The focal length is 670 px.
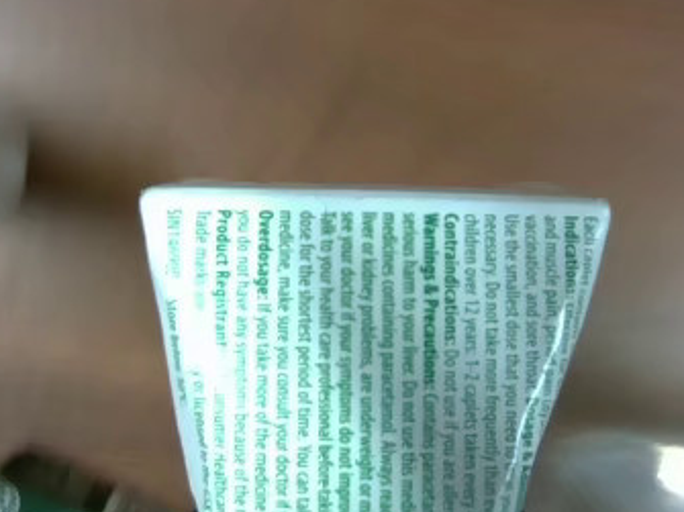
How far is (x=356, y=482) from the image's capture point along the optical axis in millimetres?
74

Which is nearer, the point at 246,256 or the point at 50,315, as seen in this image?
the point at 246,256

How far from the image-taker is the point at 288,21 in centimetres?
20.7

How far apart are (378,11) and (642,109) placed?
0.094 meters

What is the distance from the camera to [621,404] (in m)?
0.223

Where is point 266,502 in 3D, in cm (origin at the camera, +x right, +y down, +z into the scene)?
(-0.9, 2.8, 7.4)

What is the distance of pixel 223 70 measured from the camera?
0.205 metres

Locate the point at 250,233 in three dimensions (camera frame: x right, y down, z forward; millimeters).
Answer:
(-10, -2, 73)

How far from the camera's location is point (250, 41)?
205 millimetres

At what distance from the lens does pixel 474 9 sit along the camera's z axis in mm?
213

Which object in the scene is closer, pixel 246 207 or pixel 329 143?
pixel 246 207

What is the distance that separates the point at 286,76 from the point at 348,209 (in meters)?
0.143

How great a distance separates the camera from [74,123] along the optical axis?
200 millimetres

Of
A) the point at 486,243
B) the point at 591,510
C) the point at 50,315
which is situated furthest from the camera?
the point at 591,510

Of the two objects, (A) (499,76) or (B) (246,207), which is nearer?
(B) (246,207)

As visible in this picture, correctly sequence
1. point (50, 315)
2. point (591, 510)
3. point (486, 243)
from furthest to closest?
point (591, 510) → point (50, 315) → point (486, 243)

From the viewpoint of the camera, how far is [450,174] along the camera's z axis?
0.214 metres

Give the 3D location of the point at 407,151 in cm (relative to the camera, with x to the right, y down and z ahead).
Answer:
(2.1, -3.3, 21.2)

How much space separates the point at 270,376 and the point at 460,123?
0.158 metres

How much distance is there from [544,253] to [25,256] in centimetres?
17.1

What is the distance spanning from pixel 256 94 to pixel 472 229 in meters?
0.146

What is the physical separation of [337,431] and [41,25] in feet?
0.573

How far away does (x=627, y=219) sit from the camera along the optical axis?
22.2 cm
